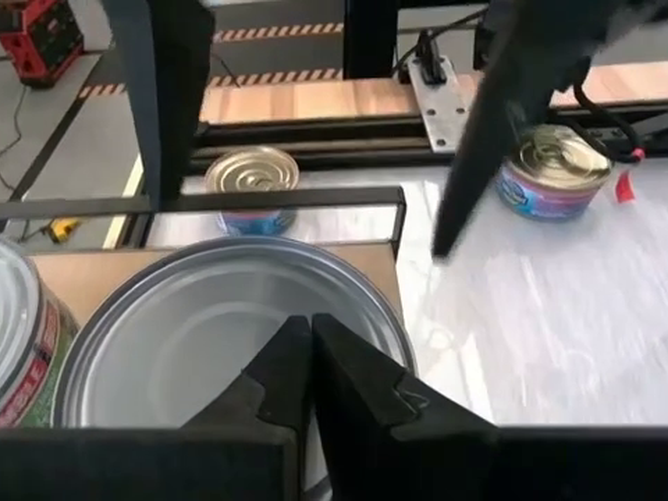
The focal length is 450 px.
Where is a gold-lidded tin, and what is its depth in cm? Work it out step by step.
Pixel: (554, 171)
Endpoints: (524, 214), (581, 138)
Span in pixels = sqrt((581 - 524)^2 + (214 - 138)^2) = 95 px
Real span: about 8.4 cm
Depth = focal length * real span / span in pixels = 450 * 8.4 / 95 = 39.8 cm
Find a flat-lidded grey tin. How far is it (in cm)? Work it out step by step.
Pixel: (171, 338)
Endpoints: (64, 365), (375, 289)
Span in pixels = sqrt((375 - 64)^2 + (365 - 289)^2) = 320 px
Real span: about 8.0 cm
Depth = focal length * real span / span in pixels = 450 * 8.0 / 320 = 11.2 cm
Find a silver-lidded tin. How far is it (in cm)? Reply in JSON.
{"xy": [258, 169], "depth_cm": 41.2}
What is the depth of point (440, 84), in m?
0.512
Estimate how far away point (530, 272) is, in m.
0.359
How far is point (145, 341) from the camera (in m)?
0.116
